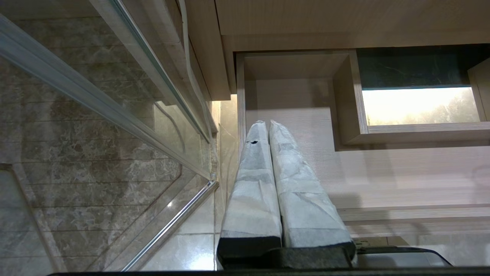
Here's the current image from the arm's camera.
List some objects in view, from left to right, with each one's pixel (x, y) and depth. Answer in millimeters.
1. glass shower door: [104, 64], 249 mm
2. white cable: [196, 89], 570 mm
3. wooden cabinet: [387, 189], 632 mm

